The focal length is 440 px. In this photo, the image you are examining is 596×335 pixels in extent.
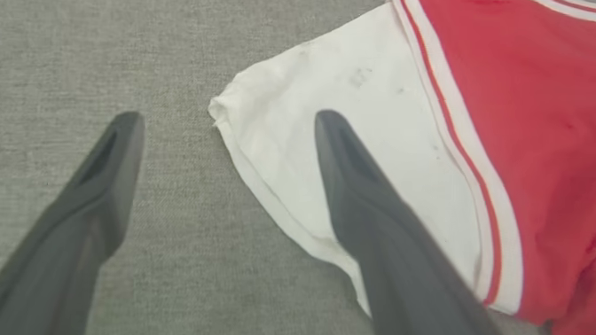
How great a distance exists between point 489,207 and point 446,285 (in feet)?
0.485

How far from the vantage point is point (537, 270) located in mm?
192

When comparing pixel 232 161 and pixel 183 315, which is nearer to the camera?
pixel 183 315

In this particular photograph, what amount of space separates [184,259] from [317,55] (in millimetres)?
116

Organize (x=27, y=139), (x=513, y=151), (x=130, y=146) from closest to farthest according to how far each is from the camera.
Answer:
1. (x=130, y=146)
2. (x=27, y=139)
3. (x=513, y=151)

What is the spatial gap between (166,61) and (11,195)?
85mm

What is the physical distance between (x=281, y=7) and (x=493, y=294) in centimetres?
16.3

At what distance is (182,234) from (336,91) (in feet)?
0.321

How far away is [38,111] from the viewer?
16.8 cm

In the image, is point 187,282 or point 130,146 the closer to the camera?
point 130,146

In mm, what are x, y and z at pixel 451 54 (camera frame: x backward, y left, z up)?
(-236, -82, 61)

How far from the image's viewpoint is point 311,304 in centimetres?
18.2

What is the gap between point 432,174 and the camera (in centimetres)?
20.9

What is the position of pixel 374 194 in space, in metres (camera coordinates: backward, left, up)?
(-0.081, -0.013, -0.005)

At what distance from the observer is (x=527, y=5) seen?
27.0 centimetres

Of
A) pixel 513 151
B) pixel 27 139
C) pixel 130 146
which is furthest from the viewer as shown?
pixel 513 151

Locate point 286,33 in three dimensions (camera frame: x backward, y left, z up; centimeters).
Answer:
(-21.9, 0.6, 6.9)

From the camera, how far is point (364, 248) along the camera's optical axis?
0.081 meters

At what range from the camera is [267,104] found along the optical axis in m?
0.198

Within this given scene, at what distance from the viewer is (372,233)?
78 millimetres

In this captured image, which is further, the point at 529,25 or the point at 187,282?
the point at 529,25

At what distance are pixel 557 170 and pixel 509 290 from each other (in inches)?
2.56

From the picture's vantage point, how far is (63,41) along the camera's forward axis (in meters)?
0.181
